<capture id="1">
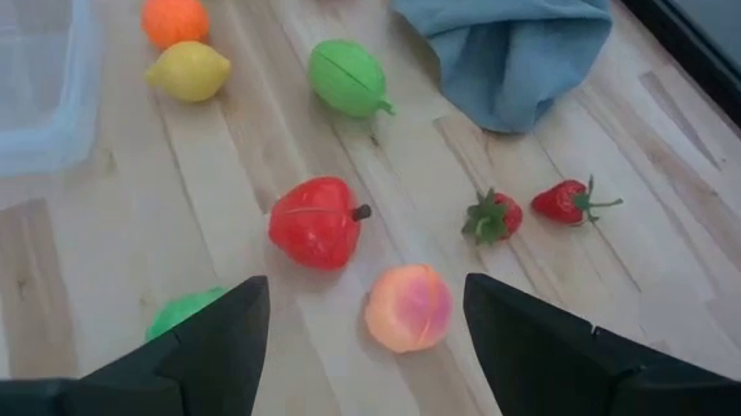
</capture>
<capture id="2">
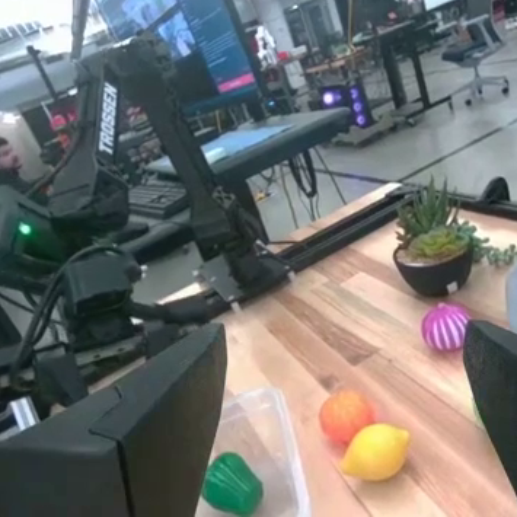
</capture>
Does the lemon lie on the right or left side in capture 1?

left

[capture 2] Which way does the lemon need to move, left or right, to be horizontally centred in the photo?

left

